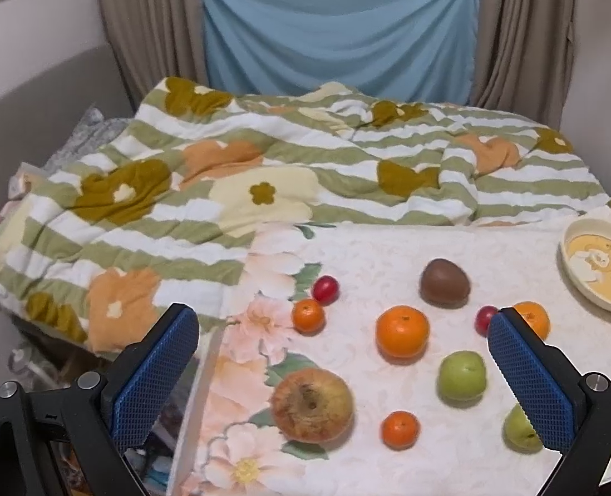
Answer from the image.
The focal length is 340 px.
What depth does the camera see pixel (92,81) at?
117.0 cm
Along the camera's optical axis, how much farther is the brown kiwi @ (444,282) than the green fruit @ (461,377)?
9.5 cm
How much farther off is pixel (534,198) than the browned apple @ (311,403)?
53.3 cm
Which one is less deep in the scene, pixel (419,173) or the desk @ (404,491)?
the desk @ (404,491)
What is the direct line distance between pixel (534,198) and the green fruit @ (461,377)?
76.6 cm
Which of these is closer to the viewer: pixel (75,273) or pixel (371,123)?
pixel (75,273)
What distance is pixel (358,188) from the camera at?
86.8 cm
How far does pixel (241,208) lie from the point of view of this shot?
83.9 cm
